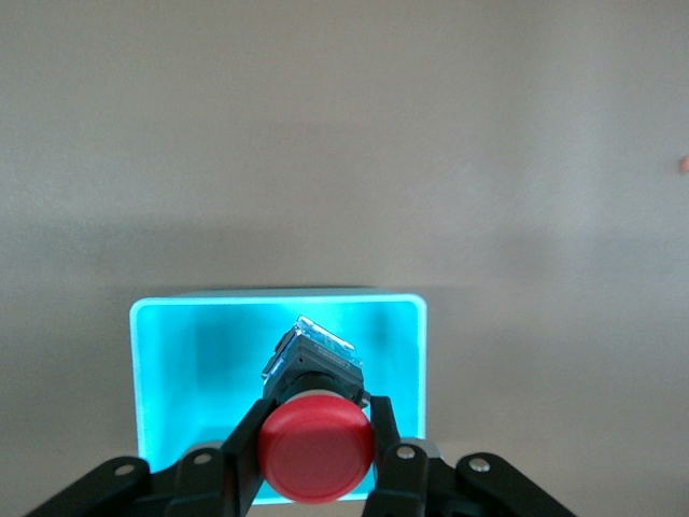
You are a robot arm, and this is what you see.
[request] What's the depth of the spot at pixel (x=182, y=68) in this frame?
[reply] It's about 258 mm away.
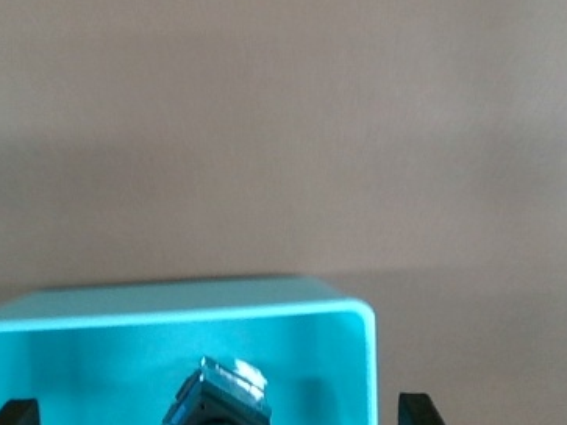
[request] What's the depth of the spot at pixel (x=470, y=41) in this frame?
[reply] It's about 267 mm away.
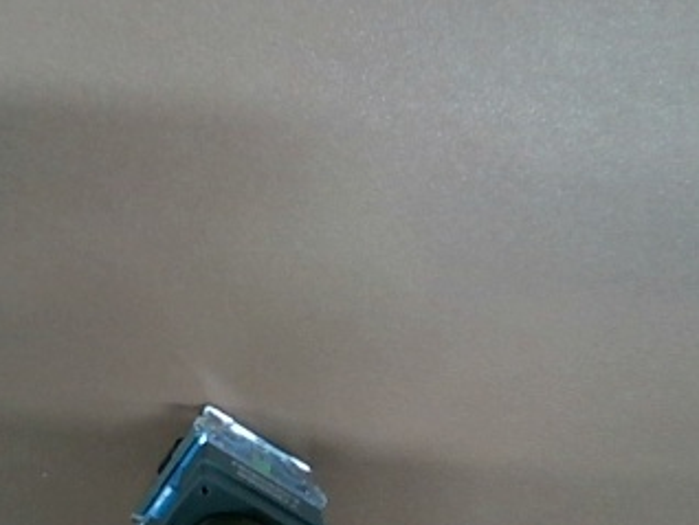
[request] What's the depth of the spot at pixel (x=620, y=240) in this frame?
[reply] It's about 217 mm away.
